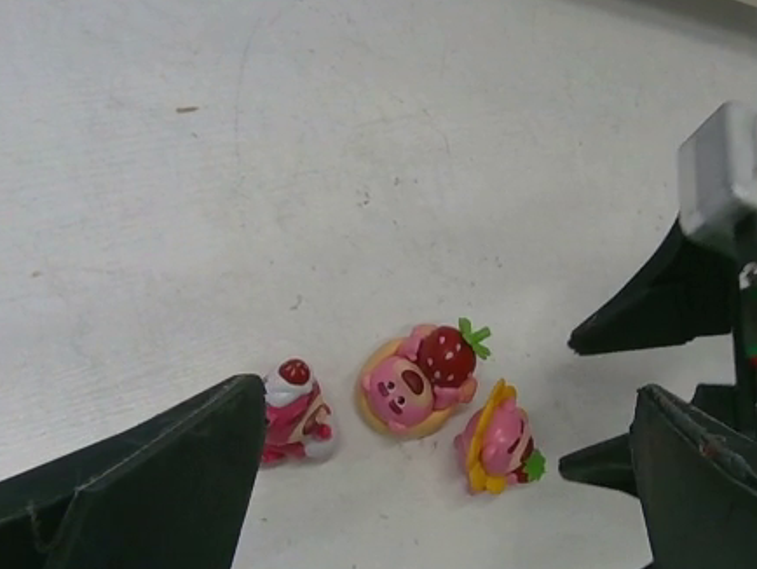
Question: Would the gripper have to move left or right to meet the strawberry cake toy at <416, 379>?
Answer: left

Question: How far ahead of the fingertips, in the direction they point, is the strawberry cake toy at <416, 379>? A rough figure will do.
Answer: 114 mm

